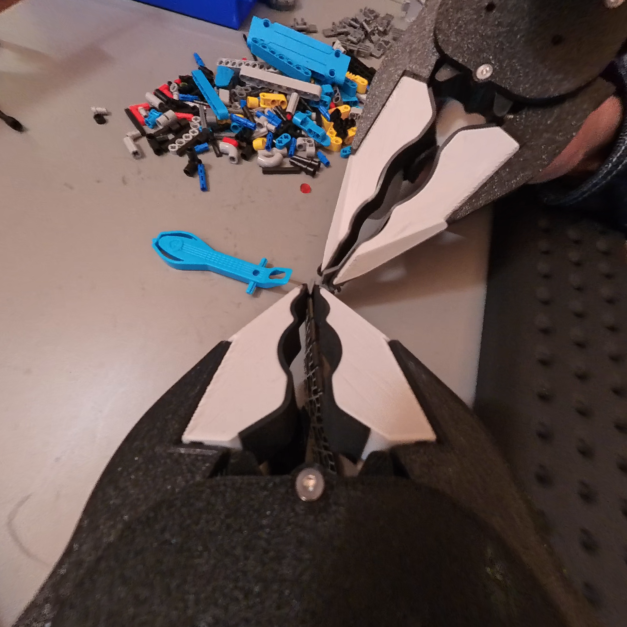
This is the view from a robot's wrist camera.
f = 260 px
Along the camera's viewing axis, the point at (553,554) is 124 mm out.
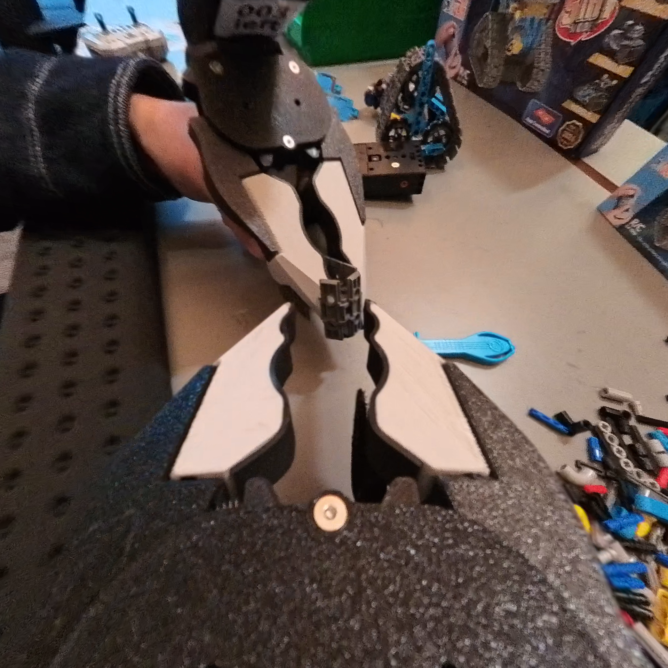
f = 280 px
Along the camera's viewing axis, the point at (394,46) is 484 mm out.
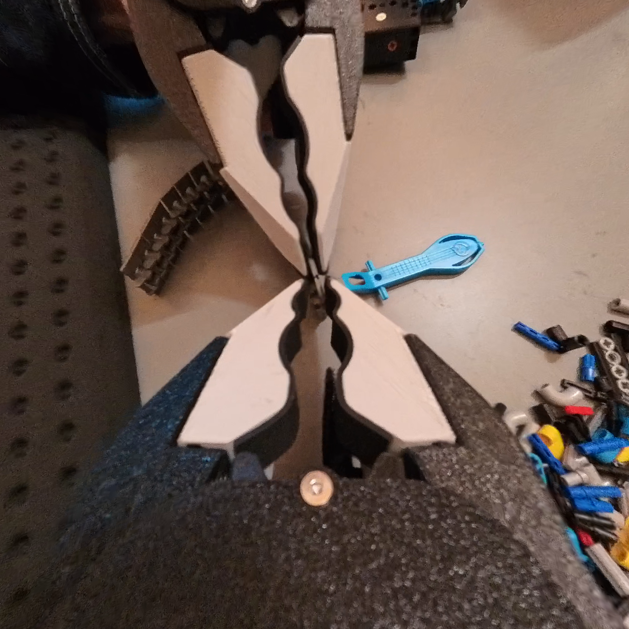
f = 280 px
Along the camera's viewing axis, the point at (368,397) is 74 mm out.
